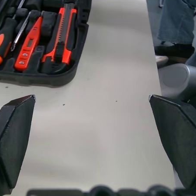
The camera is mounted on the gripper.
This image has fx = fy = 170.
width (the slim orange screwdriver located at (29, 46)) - 1.8 cm
